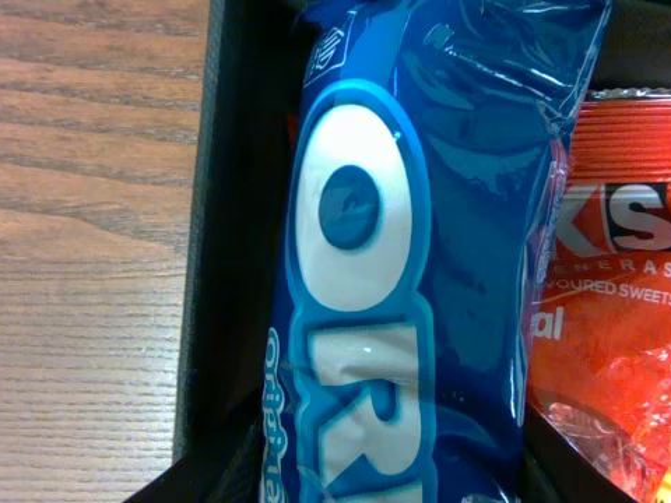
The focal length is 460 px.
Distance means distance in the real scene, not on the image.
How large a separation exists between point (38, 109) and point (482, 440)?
165mm

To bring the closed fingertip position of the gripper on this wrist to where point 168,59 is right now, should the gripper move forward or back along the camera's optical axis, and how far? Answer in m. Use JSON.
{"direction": "forward", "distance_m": 0.053}

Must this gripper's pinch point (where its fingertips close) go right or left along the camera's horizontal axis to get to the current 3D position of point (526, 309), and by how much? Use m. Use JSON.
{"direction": "right", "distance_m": 0.019}

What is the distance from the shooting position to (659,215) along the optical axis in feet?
0.33

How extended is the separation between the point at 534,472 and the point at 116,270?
14.5 centimetres

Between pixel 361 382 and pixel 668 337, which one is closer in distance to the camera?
pixel 361 382

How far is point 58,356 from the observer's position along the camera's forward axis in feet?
0.56

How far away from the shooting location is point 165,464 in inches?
6.80

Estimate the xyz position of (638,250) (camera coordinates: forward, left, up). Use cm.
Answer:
(10.2, -7.3, 0.0)

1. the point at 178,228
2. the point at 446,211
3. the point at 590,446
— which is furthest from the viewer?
the point at 178,228

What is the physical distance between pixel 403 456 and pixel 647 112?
9.3 cm

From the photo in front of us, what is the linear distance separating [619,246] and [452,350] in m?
0.07

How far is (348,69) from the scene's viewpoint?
6.5 cm

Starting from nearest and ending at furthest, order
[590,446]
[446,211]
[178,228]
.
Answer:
[446,211], [590,446], [178,228]

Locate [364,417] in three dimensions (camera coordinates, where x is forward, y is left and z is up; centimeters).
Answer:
(6.4, -0.4, -2.3)

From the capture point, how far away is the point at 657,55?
0.265ft

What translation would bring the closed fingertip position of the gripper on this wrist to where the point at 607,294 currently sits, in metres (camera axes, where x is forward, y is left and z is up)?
(0.006, -0.055, 0.024)

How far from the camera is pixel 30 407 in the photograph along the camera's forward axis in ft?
0.57

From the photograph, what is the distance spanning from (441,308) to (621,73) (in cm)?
7.1

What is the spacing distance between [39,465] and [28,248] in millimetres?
82

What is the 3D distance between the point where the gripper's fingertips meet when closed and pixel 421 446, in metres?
0.03

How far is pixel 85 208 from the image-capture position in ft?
0.52

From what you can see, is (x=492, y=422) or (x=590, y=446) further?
(x=590, y=446)

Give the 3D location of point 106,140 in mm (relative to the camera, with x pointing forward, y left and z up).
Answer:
(154, 73, 36)

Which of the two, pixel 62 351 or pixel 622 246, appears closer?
pixel 622 246

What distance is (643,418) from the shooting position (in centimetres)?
9.4

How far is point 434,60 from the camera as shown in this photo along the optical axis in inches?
2.45
